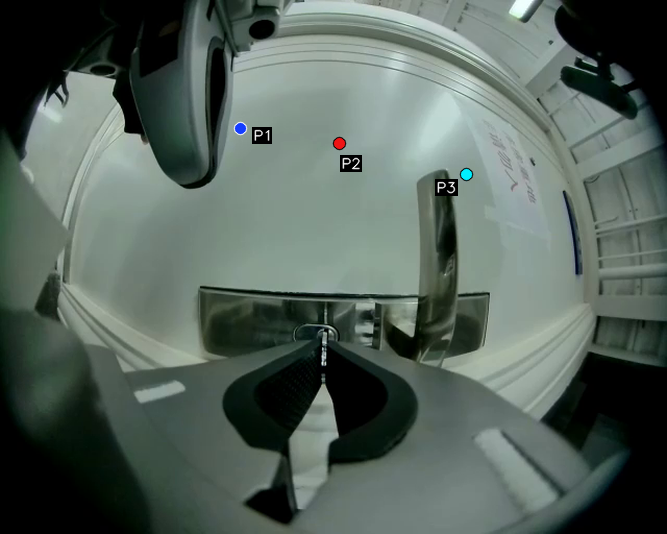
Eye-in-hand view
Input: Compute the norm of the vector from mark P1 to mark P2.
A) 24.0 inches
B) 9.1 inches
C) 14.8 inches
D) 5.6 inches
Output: D
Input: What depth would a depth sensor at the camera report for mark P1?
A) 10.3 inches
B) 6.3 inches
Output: B
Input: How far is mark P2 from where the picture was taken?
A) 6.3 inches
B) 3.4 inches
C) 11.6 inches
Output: A
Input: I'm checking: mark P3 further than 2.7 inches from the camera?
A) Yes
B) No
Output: A
